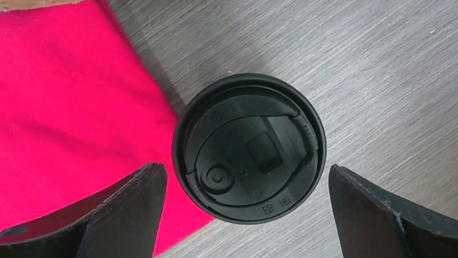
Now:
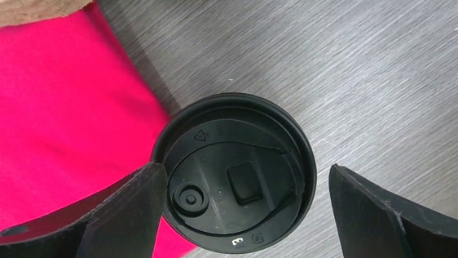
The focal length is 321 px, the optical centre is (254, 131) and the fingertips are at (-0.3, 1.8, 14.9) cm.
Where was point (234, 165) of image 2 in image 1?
[252, 137]
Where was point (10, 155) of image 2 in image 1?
[10, 143]
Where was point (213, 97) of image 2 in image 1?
[223, 79]
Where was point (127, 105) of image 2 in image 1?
[131, 93]
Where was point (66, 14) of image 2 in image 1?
[77, 1]
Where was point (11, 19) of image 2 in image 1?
[25, 2]
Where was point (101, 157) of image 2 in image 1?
[104, 145]
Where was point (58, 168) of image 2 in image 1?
[60, 156]
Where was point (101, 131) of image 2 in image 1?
[105, 118]
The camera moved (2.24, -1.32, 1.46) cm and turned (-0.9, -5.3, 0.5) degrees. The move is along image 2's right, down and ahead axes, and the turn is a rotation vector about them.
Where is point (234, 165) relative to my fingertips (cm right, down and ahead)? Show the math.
Match in image 1: (252, 137)
Lens distortion: small
With the camera's turn undone = (252, 137) rotated by (0.9, 5.3, -0.5) degrees = (282, 132)
Shift in x = 282 − 234 = 48 px
Pixels from centre = 282 − 254 = 28 px
Depth = (focal length × move right − pixels from centre × move ahead) ÷ shift = (321 × 2.24 − 28 × 1.46) ÷ 48 = (719.04 − 40.88) ÷ 48 = 678.16 ÷ 48 = 14.1 cm
Right of the camera = (x − centre x) × depth ÷ focal length = (234 − 254) × 14.1 ÷ 321 = -0.9 cm
Down from the camera = (y − centre y) × depth ÷ focal length = (165 − 131) × 14.1 ÷ 321 = 1.5 cm
Offset = (right, down, depth) − fingertips = (-0.9, 1.5, 14.1) − (-0.3, 1.8, 14.9) = (-0.6, -0.3, -0.8) cm
Between the fingers? yes
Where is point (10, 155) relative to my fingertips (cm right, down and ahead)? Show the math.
Match in image 1: (10, 143)
Lens distortion: small
With the camera's turn undone = (10, 143) rotated by (0.9, 5.3, -0.5) degrees = (54, 139)
Shift in x = 54 − 10 = 44 px
Pixels from centre = 54 − 254 = -200 px
Depth = (focal length × move right − pixels from centre × move ahead) ÷ shift = (321 × 2.24 − (-200) × 1.46) ÷ 44 = (719.04 − (-292)) ÷ 44 = 1011.04 ÷ 44 = 23.0 cm
Right of the camera ≈ -17.7 cm
Down from the camera ≈ 1.7 cm
Offset = (right, down, depth) − fingertips = (-17.7, 1.7, 23.0) − (-0.3, 1.8, 14.9) = (-17.4, -0.1, 8.1) cm
Between the fingers? no
